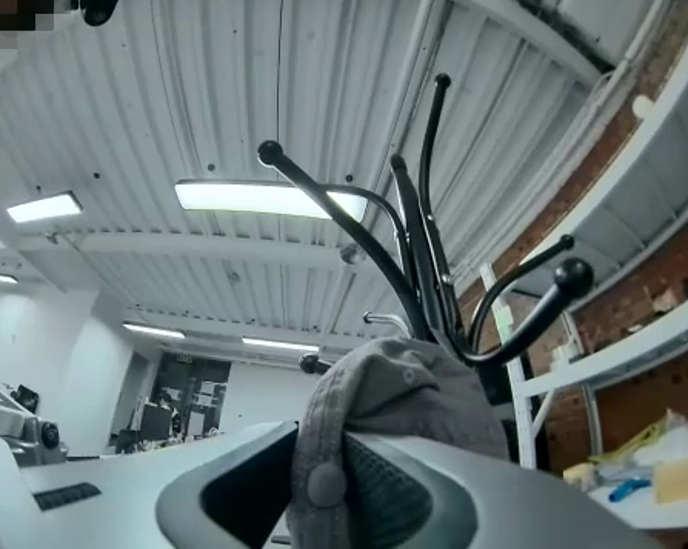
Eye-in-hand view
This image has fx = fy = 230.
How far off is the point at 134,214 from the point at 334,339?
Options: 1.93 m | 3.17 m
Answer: 3.17 m
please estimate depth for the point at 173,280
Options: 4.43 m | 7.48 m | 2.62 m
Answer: 2.62 m
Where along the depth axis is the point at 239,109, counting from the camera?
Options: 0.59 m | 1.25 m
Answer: 1.25 m
